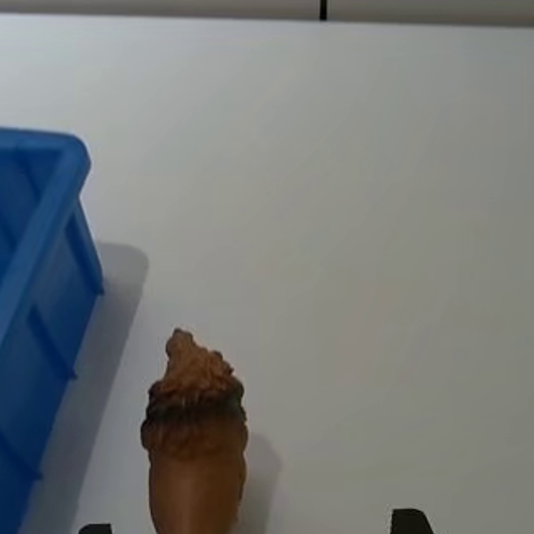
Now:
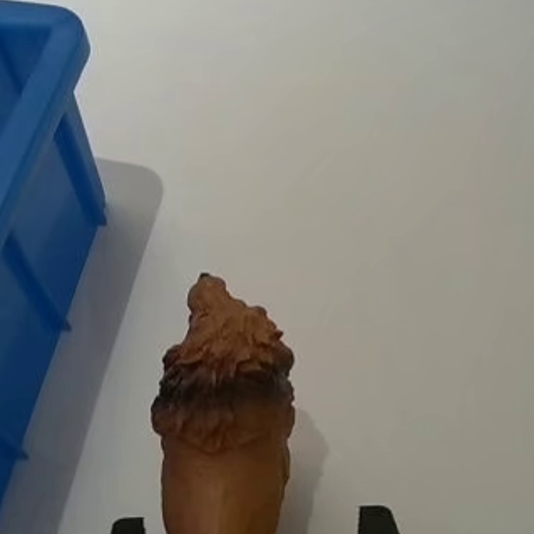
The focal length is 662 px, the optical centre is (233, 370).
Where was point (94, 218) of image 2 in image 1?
[94, 289]
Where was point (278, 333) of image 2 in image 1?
[230, 369]
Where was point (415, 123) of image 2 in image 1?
[351, 206]
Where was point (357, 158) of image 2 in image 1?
[304, 236]
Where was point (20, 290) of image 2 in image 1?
[39, 346]
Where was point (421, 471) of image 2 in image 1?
[353, 479]
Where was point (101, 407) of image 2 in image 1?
[101, 438]
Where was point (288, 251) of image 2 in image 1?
[249, 312]
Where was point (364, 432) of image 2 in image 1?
[309, 451]
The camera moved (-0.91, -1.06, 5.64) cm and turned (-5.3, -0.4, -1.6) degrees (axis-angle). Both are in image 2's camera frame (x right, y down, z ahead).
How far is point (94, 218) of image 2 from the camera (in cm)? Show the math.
Same point in image 1: (94, 289)
Lens distortion: small
Without the rotation = (94, 289) rotated by (5.3, 0.4, 1.6) degrees = (100, 222)
Parallax in x = 100 - 94 = 6 px, too small to triangulate
Estimated depth ~ 24.3 cm
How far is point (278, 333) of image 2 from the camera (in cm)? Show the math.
Same point in image 1: (230, 369)
Lens distortion: small
Without the rotation = (230, 369) rotated by (5.3, 0.4, 1.6) degrees = (236, 308)
Parallax in x = 236 - 278 = -42 px
Pixels from centre = 236 - 233 = 3 px
Depth = (focal length * move right - pixels from centre * move ahead) / parallax = (662 * (-0.91) - 3 * 5.64) / (-42) = (-602.42 - 16.92) / (-42) = -619.34 / (-42) = 14.7 cm
